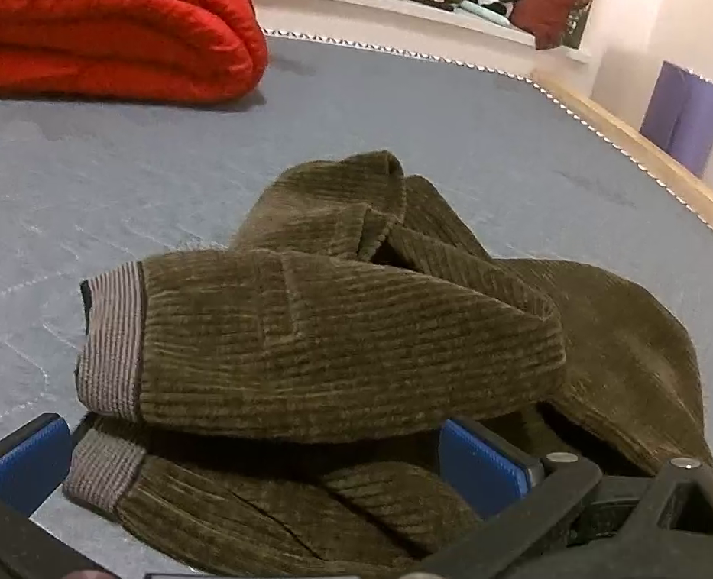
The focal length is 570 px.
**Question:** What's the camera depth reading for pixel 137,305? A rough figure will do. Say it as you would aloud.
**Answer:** Two hundred ninety-one millimetres

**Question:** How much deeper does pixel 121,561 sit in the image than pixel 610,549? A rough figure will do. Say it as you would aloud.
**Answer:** One hundred seventy-nine millimetres

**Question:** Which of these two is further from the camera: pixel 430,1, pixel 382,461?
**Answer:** Pixel 430,1

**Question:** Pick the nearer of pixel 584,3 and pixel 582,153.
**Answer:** Pixel 582,153

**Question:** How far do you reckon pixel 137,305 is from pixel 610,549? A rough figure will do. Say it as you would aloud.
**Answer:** Two hundred seventy-three millimetres

